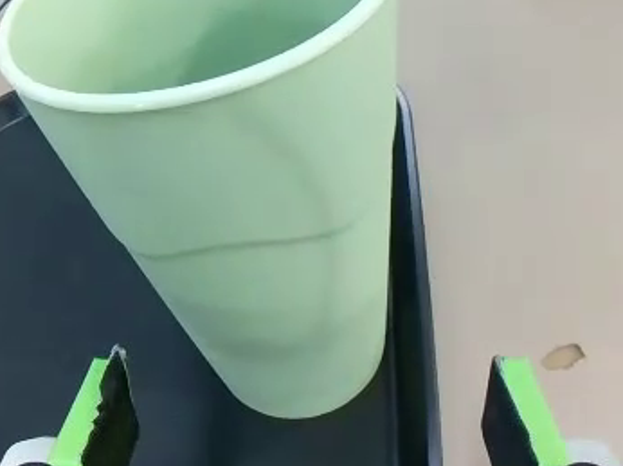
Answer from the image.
Check whether the distance from the camera to the surface at [337, 15] is below 70 mm. (yes/no) Answer: no
What's the depth of the surface at [314, 62] in this frame? Use millimetres. Digits only. Answer: 101
Measure the straight-line distance from the surface at [523, 24] to the surface at [200, 376]. Use millimetres. Digits only. Answer: 267
Quick check: how far is the surface at [4, 222] from the surface at [366, 54]? Use millimetres. Digits only. Answer: 259
Say the depth of the surface at [523, 24]. Use millimetres. Digits only. Answer: 354
Okay, the surface at [366, 54] versus the surface at [112, 29]: which one's closer to the camera? Answer: surface at [366, 54]
Report the point-to-point distance between the surface at [314, 62] and the surface at [112, 29]. Use millimetres. Digits only. Answer: 82
